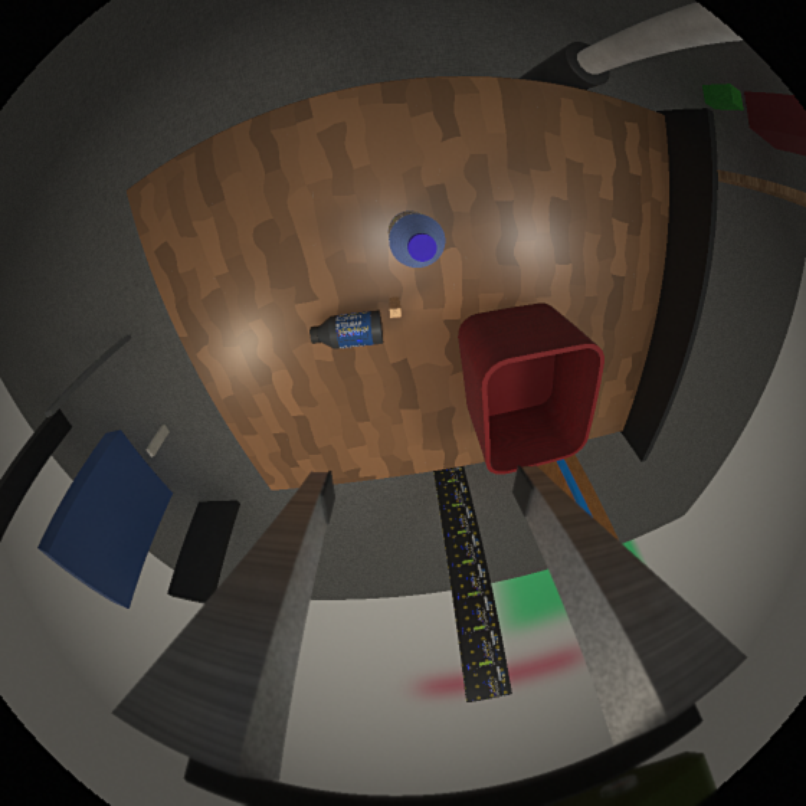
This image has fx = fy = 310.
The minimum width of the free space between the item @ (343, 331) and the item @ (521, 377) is 14 cm.
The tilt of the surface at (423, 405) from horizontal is 0°.
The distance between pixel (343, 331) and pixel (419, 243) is 22 cm.
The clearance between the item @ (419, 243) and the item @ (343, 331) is 10 cm.
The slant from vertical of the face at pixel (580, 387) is 0°.
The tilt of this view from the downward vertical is 38°.
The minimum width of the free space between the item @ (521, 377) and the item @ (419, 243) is 15 cm.
